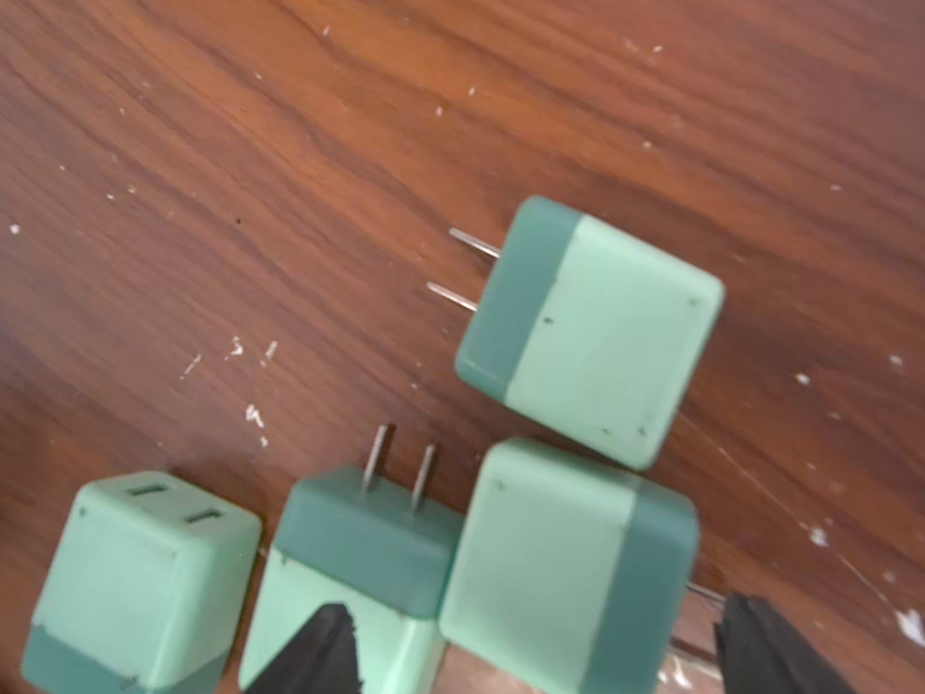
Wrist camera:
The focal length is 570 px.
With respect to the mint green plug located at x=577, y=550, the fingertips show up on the left side of the frame.
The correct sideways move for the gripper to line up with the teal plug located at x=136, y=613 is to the left.
